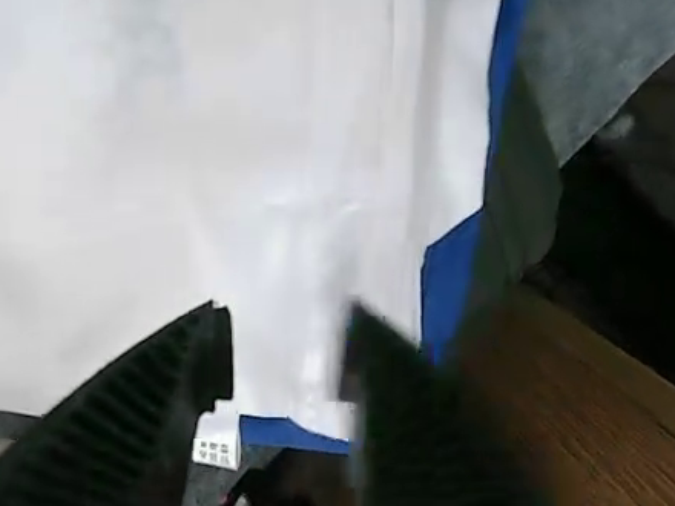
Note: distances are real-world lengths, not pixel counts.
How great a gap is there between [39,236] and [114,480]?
14.7cm

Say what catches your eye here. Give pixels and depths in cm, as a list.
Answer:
- folded white shirt (103,135): 20.8 cm

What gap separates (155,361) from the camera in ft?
0.365

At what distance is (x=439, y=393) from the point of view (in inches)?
4.31

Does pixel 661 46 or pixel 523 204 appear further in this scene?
pixel 661 46

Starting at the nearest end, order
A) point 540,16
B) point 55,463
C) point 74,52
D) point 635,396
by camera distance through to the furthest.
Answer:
1. point 55,463
2. point 74,52
3. point 540,16
4. point 635,396

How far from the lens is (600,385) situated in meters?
0.349

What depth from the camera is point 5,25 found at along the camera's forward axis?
0.667 feet

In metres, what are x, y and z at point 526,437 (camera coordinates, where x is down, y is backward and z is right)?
(0.090, -0.354, 0.092)

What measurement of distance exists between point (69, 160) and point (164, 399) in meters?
0.131

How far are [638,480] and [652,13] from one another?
18.3 cm

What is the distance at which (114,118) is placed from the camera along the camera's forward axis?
0.207 m

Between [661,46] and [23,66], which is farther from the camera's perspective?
[661,46]

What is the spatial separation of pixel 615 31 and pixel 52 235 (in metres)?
0.206

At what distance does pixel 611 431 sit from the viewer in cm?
32.6

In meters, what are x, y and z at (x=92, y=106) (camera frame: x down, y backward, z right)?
(-0.045, -0.207, -0.074)

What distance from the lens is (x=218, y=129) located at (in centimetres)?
20.2

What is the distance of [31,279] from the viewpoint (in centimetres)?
21.5
